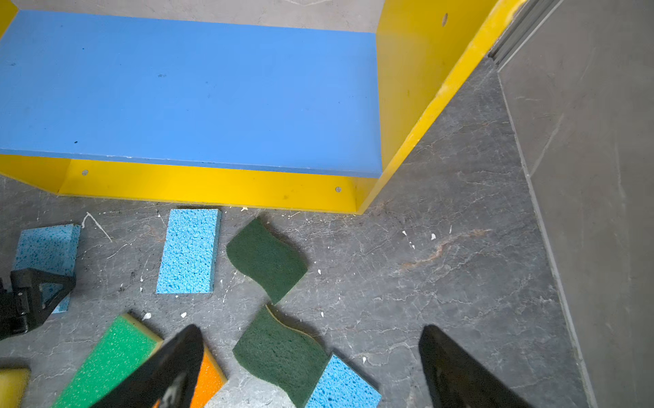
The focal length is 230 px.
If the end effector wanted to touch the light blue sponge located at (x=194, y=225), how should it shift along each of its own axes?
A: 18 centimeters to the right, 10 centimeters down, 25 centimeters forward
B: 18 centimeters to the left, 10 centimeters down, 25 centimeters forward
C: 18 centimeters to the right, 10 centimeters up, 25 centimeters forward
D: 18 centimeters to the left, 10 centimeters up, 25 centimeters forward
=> B
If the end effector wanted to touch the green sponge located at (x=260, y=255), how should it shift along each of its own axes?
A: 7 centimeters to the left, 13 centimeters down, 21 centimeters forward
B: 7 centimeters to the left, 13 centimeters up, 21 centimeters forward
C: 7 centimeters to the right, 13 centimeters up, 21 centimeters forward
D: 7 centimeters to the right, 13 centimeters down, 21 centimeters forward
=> A
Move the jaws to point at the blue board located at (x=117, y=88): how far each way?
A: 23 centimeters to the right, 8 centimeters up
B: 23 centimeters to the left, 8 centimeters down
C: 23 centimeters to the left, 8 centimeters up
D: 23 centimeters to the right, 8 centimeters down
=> C
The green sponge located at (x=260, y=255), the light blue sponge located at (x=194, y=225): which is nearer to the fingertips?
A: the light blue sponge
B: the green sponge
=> B
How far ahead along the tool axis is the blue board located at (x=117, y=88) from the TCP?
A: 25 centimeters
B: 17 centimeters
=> A
